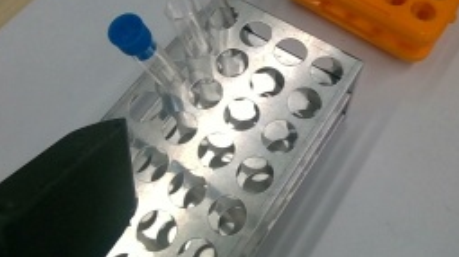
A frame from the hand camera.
**Question:** which direction in depth does the blue cap located at (x=130, y=36) travel to get to the orange rack located at (x=395, y=4): farther from the camera or closer to it?
a. farther
b. closer
**Answer:** a. farther

**Question:** Toward the blue cap located at (x=130, y=36): must the orange rack located at (x=395, y=4) shift left or right in the frame?
a. right
b. left
**Answer:** b. left

